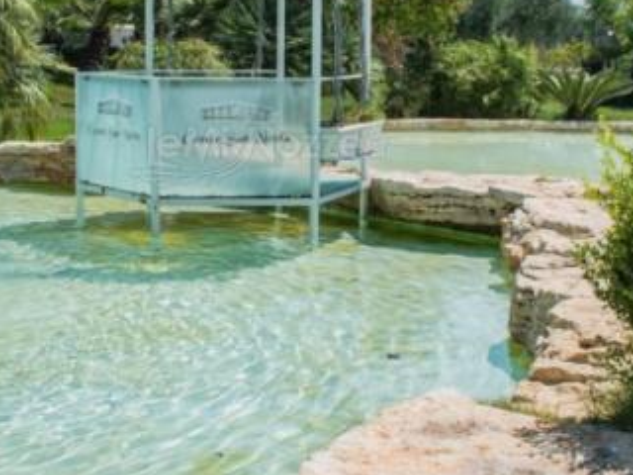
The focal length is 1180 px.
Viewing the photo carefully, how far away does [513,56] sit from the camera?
19.3 metres

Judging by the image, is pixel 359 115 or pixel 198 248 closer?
pixel 198 248

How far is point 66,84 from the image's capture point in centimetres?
2174

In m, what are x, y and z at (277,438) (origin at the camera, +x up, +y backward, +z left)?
(-0.79, -4.70, 0.15)

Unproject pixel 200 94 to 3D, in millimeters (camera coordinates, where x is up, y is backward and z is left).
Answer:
(1053, -8596, 851)

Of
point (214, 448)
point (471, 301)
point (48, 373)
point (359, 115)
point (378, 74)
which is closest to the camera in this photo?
point (214, 448)

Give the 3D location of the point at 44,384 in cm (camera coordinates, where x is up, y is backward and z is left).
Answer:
(-66, -529, 122)

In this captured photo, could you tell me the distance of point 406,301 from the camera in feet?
23.5

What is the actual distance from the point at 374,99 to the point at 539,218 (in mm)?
9788

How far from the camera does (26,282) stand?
7.41 meters

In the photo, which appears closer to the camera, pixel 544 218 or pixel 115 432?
pixel 115 432

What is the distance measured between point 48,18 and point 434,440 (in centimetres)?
1799

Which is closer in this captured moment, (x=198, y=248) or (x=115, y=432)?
(x=115, y=432)

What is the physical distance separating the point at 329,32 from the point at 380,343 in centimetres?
1245

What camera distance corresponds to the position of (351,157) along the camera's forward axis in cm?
928

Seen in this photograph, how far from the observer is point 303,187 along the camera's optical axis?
29.8ft

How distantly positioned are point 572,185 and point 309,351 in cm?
433

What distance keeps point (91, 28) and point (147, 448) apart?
1846 cm

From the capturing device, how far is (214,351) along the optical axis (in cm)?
593

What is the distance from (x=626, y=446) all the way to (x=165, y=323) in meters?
3.24

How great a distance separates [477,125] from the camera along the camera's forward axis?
17.8 metres

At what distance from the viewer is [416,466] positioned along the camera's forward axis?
142 inches

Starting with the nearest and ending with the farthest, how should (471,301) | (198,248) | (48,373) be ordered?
(48,373)
(471,301)
(198,248)
